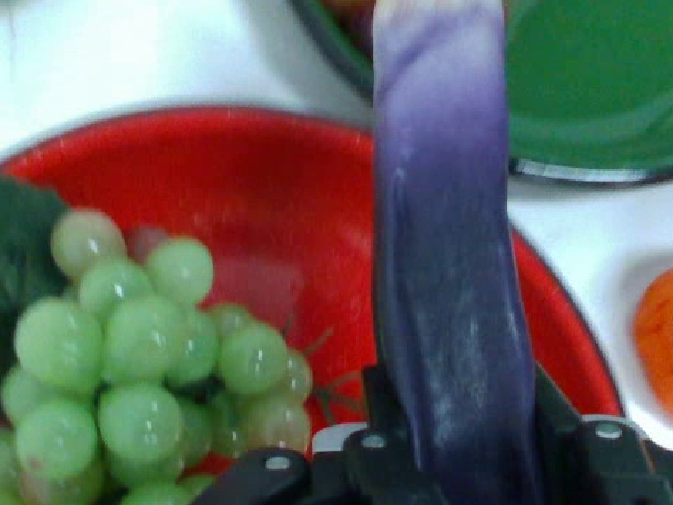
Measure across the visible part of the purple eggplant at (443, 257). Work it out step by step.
Real span ≈ 2.7 cm
Endpoints: (376, 264), (511, 251)
Apparent span = √((511 - 376)² + (264 - 251)²) = 136 px
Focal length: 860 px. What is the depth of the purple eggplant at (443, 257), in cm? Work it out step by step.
Distance from the camera = focal length · real span / apparent span = 860 · 2.7 / 136 = 17.1 cm
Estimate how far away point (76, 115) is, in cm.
29.2
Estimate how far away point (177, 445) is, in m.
0.224
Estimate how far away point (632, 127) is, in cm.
29.9
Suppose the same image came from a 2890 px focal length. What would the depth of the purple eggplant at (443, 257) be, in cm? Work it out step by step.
Distance from the camera = focal length · real span / apparent span = 2890 · 2.7 / 136 = 57.4 cm
